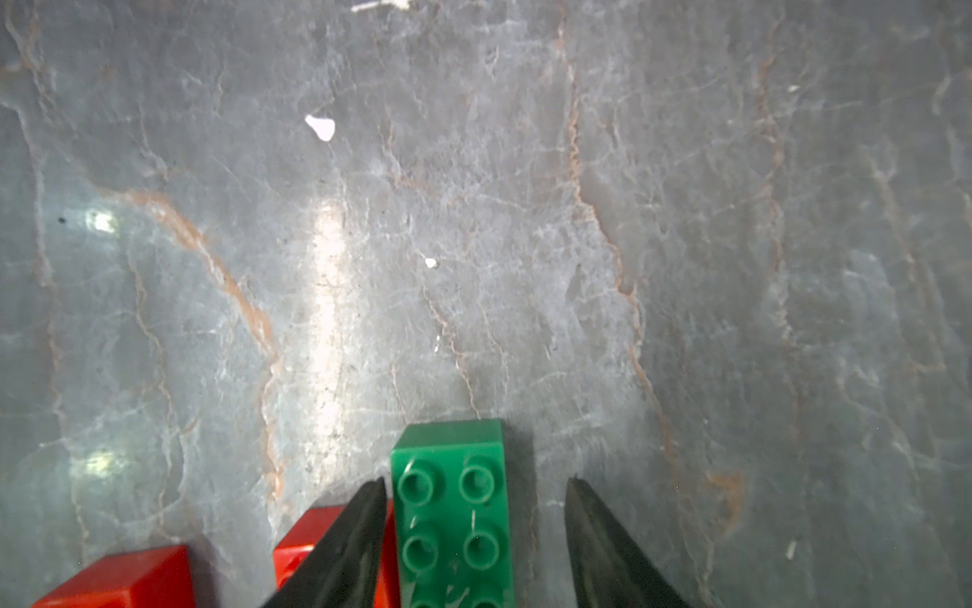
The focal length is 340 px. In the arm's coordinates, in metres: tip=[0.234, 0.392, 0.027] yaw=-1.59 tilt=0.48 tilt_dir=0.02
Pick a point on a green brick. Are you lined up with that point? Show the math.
Green brick: pixel (451, 525)
Going straight down, the gripper lands at: (479, 498)
Gap right in the picture ~ -0.007 m
Gap up in the picture ~ -0.003 m
Picture right, in the arm's axes = (cos(yaw), sin(yaw)) = (cos(-1.59), sin(-1.59)) = (-0.019, -1.000)
Picture up, in the arm's axes = (-sin(yaw), cos(yaw)) = (1.000, -0.019)
Move = gap right * picture right + gap up * picture up = -0.007 * (-0.019, -1.000) + (-0.003) * (1.000, -0.019) = (-0.003, 0.007) m
New position = tip + move = (0.234, 0.392) + (-0.003, 0.007) = (0.231, 0.399) m
Distance to move = sqrt((-0.003)**2 + 0.007**2) = 0.008 m
Lined up (within 0.02 m)? 0.008 < 0.02, so yes
